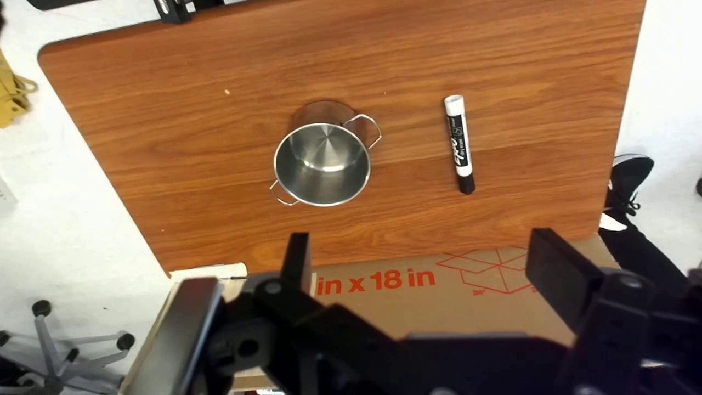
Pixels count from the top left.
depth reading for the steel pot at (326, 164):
47.9 cm
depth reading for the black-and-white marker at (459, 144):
44.6 cm
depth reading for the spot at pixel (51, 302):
184.7 cm
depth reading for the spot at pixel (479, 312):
48.0 cm
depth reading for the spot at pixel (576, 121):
44.4 cm
